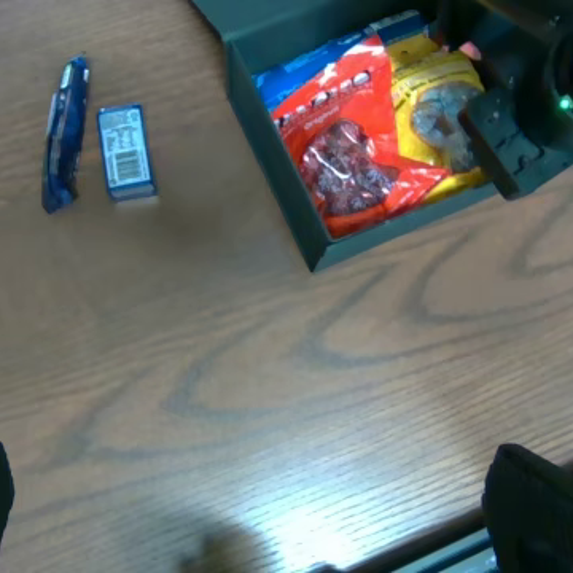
1. Someone told to hand over the left one of the blue packet at (x=287, y=77) and the dark blue snack bar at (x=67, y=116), as seen in this photo, gives the blue packet at (x=287, y=77). Was that wrong?
A) yes
B) no
A
2. Picture this frame reflected across its horizontal center line. On which side of the blue packet at (x=287, y=77), left or right, does the dark blue snack bar land?
A) right
B) left
B
